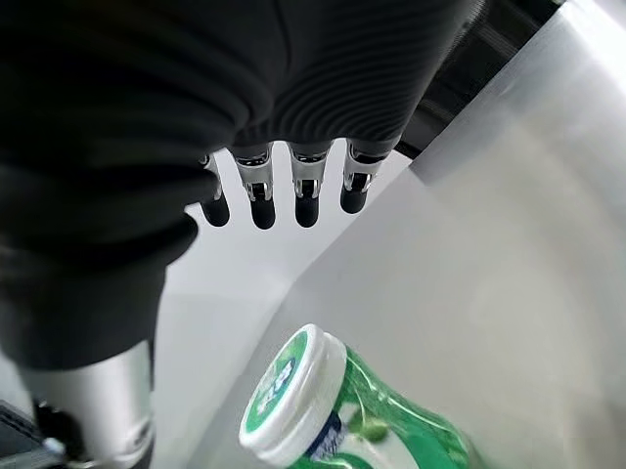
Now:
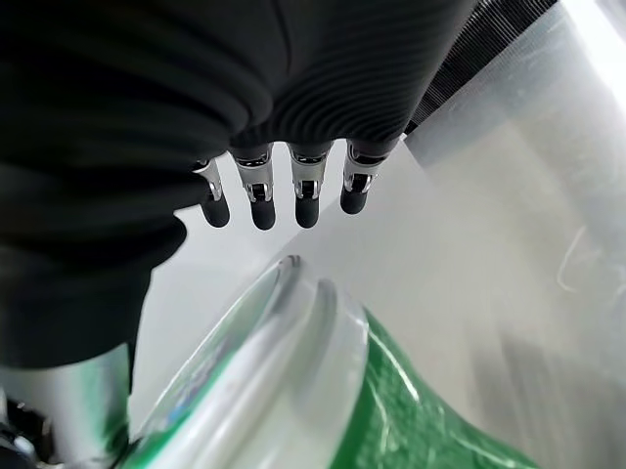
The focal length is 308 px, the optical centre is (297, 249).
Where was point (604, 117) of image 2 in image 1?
[535, 174]
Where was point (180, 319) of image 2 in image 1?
[222, 345]
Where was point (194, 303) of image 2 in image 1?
[233, 330]
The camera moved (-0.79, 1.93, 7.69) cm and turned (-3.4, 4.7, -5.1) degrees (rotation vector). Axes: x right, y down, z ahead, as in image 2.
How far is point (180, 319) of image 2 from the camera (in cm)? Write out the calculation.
In image 1: (222, 345)
Lens distortion: small
With the camera's turn undone = (222, 345) rotated by (3.4, -4.7, 5.1) degrees = (189, 319)
Disparity in x = 189 − 180 = 9 px, too small to triangulate
Depth by eye ≈ 67.3 cm
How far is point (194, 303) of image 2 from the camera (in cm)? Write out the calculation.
In image 1: (233, 330)
Lens distortion: small
With the camera's turn undone = (233, 330) rotated by (3.4, -4.7, 5.1) degrees = (201, 305)
Disparity in x = 201 − 194 = 7 px, too small to triangulate
Depth by eye ≈ 69.2 cm
